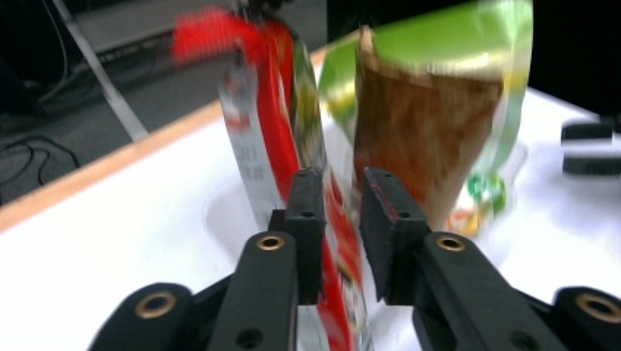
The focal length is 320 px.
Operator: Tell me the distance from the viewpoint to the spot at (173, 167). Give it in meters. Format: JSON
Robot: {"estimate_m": 0.366}
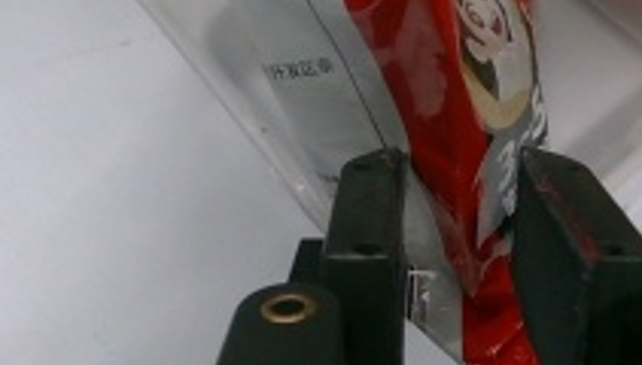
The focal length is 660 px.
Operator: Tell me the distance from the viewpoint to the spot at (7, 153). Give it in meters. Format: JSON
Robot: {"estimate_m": 0.216}
